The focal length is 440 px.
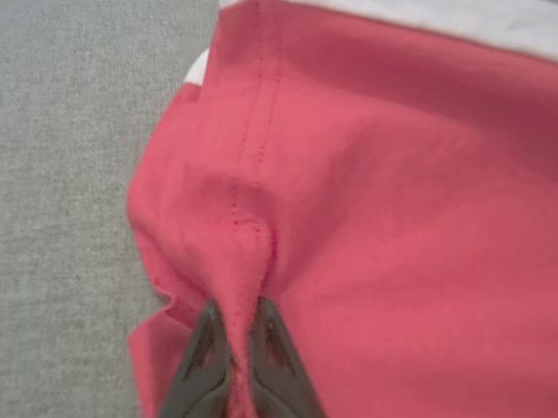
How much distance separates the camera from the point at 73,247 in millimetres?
99

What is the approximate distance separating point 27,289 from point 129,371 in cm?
3.1

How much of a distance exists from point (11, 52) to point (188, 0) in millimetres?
64

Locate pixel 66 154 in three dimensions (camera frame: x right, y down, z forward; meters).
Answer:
(-0.057, -0.015, 0.116)

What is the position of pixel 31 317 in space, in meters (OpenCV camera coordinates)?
(-0.053, 0.023, 0.088)

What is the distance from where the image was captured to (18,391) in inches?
3.11

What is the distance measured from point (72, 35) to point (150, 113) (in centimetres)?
5.1

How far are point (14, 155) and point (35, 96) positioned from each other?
2.4 cm

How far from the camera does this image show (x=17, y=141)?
119 mm

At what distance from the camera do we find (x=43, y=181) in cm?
11.0

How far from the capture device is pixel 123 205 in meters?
0.107

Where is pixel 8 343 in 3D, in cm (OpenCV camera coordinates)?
(-5.7, 2.8, 8.4)

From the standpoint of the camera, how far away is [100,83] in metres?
0.135

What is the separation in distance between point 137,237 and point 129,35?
0.083 metres

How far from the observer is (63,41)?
0.149 m

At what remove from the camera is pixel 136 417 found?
7.8 centimetres

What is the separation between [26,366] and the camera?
8.2 centimetres

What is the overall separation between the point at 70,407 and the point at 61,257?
35mm
